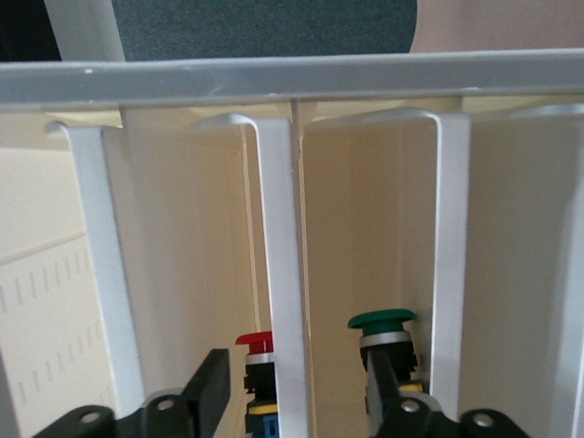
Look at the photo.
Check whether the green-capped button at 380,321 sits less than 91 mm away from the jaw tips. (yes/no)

yes

